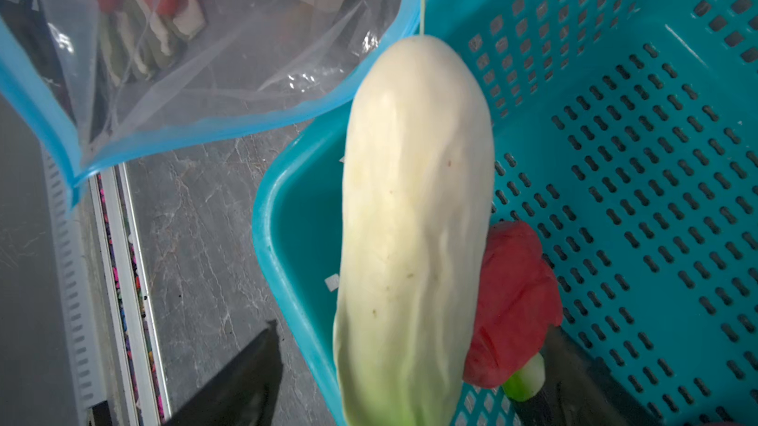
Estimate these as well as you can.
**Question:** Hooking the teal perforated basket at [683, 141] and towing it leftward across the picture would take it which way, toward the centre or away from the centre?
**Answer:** Toward the centre.

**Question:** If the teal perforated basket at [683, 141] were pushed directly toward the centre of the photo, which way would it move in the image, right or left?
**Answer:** Left.

